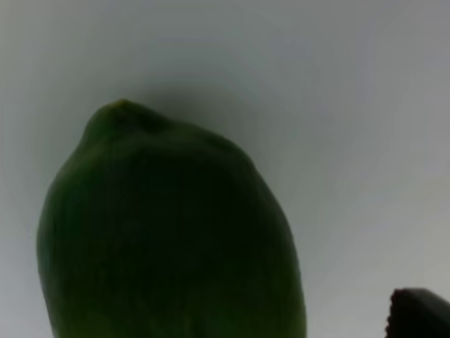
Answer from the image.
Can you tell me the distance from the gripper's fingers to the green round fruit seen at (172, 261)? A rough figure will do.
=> around 2 cm
